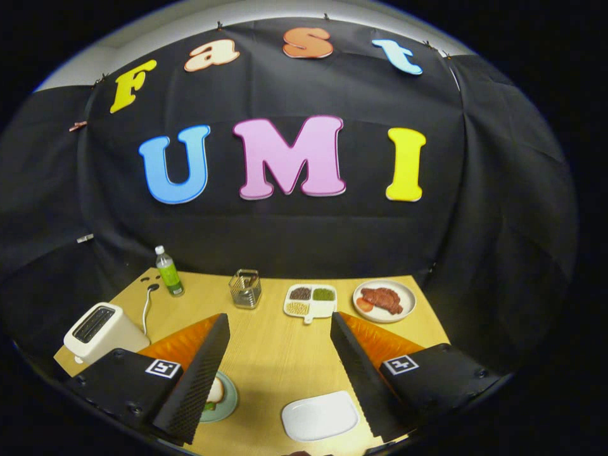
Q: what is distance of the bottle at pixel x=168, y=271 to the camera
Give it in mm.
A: 569 millimeters.
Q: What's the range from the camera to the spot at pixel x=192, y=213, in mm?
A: 707 millimeters.
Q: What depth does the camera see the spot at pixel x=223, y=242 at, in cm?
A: 75.0 centimeters.
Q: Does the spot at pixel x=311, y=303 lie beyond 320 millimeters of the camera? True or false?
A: True.
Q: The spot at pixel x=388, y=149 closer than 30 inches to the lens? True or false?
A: True.
